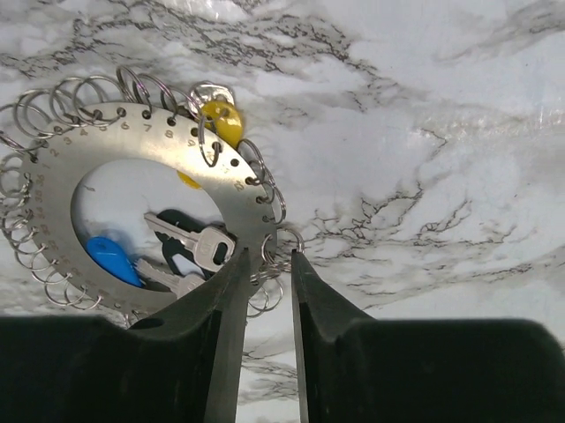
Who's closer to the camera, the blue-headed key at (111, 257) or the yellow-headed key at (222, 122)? The yellow-headed key
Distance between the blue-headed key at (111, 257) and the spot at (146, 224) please 1.2 in
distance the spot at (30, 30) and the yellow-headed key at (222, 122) 3.5 in
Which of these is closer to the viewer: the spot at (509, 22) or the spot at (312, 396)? The spot at (312, 396)
